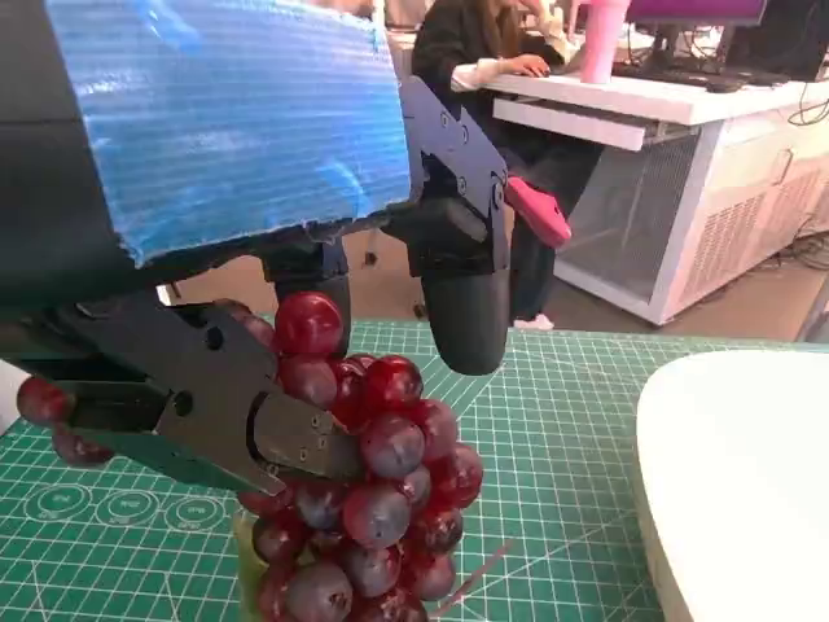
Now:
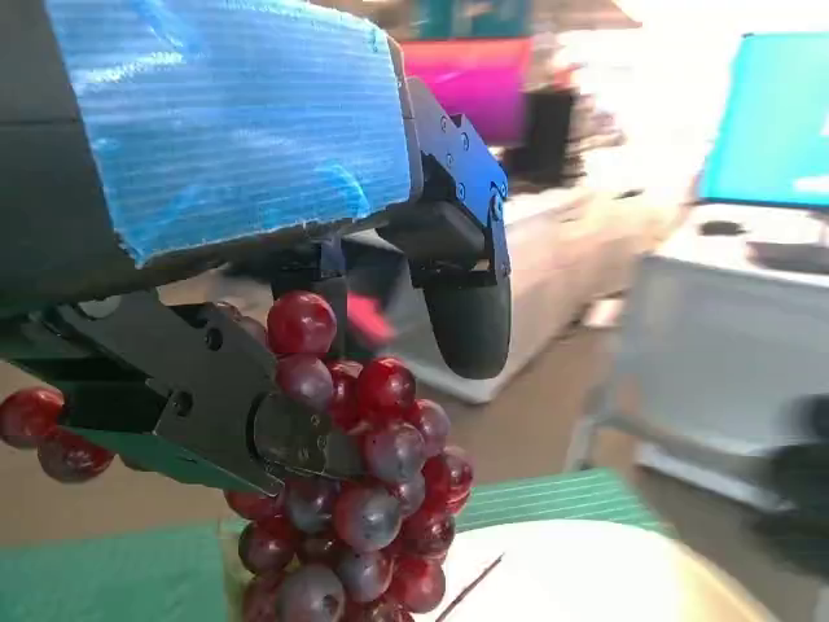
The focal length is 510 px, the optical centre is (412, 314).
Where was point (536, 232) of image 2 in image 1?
[762, 134]
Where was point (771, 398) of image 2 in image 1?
out of view
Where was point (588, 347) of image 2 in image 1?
[799, 284]
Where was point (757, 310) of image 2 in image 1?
out of view
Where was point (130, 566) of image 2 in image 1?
[367, 350]
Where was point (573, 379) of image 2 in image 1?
[774, 315]
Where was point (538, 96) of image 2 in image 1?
out of view
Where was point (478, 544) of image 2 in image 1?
[769, 370]
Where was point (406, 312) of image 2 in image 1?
[586, 222]
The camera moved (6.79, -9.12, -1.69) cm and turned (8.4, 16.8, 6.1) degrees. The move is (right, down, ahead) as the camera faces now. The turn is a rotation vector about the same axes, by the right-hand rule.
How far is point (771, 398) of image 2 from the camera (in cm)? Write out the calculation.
Match in image 1: out of view, so can't triangulate
Depth: about 93.5 cm
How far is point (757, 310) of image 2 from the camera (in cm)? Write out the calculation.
Match in image 1: out of view, so can't triangulate
Depth: about 89.0 cm
